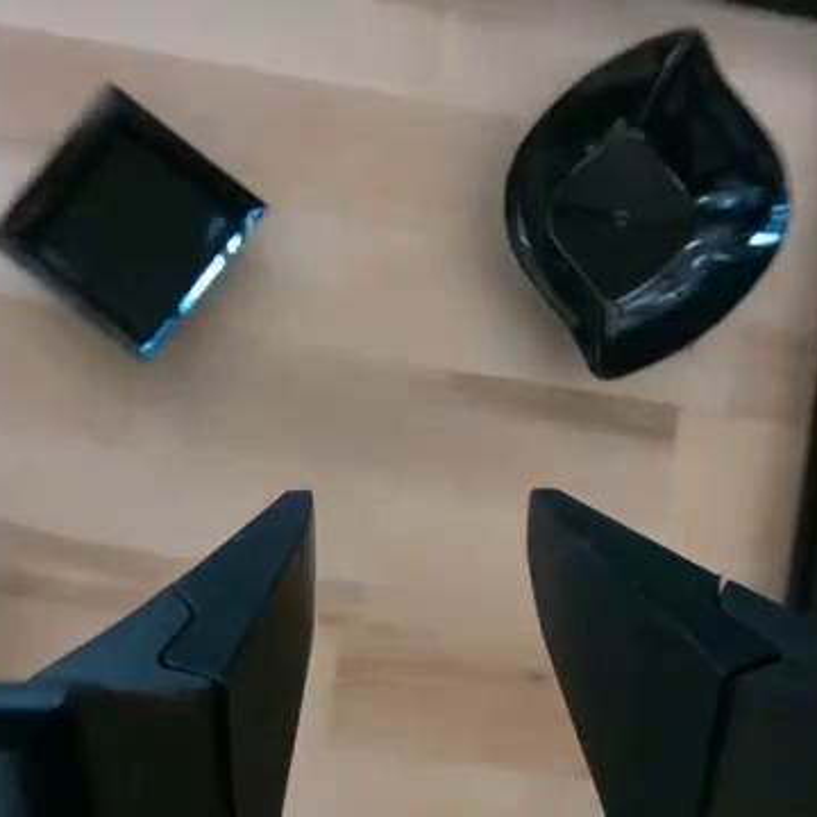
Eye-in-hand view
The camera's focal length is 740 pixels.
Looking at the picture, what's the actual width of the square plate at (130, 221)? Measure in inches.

Just about 2.4 in.

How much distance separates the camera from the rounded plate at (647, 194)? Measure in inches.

It's about 9.1 in away.

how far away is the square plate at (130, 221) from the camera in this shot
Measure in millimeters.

About 231 mm from the camera.

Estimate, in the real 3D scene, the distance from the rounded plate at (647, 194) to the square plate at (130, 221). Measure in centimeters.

Just about 16.3 cm.

